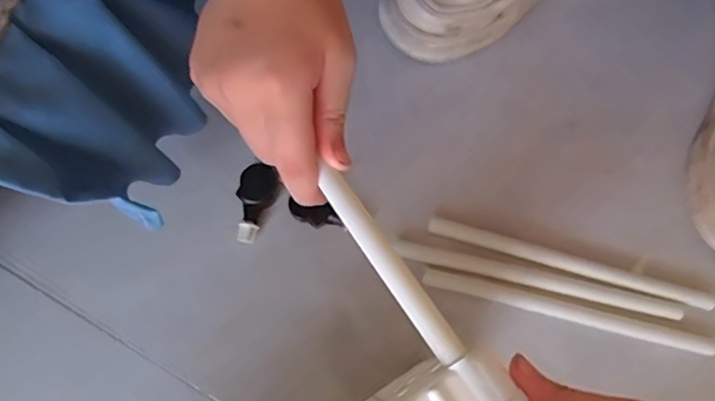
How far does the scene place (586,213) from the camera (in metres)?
0.47

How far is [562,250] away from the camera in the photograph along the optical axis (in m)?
0.47

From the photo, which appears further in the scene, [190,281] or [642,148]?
[642,148]

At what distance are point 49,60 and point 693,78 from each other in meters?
0.52

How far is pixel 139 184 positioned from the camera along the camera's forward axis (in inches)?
17.46

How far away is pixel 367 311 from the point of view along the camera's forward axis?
46.7 centimetres

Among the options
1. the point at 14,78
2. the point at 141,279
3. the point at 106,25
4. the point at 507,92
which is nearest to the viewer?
the point at 14,78

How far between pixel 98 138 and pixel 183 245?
0.411 ft

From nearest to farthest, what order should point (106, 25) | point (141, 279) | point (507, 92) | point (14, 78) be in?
1. point (14, 78)
2. point (106, 25)
3. point (141, 279)
4. point (507, 92)

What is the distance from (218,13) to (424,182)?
24.2cm

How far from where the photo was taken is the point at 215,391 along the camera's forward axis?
44.8cm

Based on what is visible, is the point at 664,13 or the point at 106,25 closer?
the point at 106,25

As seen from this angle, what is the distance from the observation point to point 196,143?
463 mm

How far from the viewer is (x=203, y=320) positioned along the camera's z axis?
461 mm

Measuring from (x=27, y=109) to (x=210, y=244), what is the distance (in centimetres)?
18.5

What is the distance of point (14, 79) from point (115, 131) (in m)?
0.07

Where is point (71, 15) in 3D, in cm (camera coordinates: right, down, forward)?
(-15.8, -10.3, 33.0)

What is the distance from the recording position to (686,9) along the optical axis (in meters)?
0.54

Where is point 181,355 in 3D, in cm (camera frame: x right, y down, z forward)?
(-13.5, 12.0, 45.1)

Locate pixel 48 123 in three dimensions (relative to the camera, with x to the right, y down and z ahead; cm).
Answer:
(-16.8, -4.2, 32.4)

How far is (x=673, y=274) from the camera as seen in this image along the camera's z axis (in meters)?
0.46

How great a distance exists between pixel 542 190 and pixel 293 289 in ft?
0.72

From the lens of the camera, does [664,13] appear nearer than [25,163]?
No
